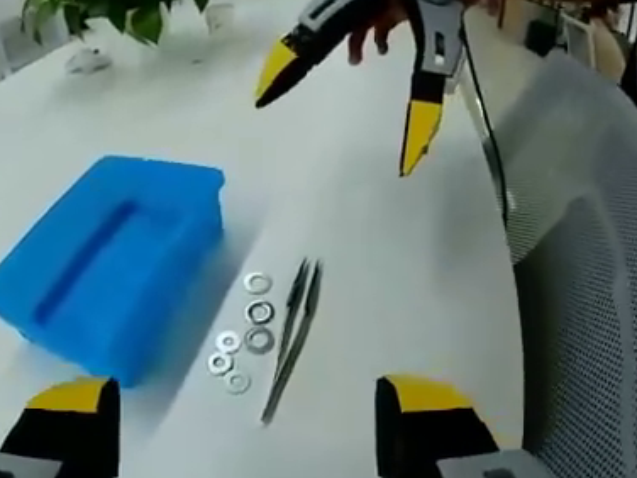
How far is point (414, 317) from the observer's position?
23.6 cm

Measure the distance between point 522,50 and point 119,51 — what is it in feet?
15.799

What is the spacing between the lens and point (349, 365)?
211 millimetres

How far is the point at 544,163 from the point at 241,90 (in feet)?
1.387

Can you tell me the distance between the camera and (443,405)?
0.091m

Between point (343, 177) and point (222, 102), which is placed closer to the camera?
point (343, 177)

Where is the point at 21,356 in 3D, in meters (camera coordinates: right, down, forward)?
(-0.206, 0.090, 0.180)

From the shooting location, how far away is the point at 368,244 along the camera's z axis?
28.2 centimetres

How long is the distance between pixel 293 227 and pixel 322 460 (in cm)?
18.0

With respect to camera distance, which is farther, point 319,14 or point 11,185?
point 11,185

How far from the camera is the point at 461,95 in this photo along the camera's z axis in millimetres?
519

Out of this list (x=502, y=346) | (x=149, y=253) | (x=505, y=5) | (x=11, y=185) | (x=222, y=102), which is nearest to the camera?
(x=502, y=346)

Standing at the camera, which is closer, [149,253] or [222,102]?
[149,253]

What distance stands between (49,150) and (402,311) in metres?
0.464

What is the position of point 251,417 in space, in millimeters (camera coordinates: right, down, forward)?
(-34, 102, 183)

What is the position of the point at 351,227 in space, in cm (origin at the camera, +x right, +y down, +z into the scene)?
(2.7, -0.9, 29.5)

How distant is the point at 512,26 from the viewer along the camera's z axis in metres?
3.643

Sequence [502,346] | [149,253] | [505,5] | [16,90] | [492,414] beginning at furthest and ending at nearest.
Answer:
[505,5], [16,90], [149,253], [502,346], [492,414]

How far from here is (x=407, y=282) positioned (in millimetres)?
259

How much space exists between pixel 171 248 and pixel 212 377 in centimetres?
8.3

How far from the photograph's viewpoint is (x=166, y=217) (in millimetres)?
287

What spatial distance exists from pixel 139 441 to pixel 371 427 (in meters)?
0.132

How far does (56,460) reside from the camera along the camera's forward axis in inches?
2.12
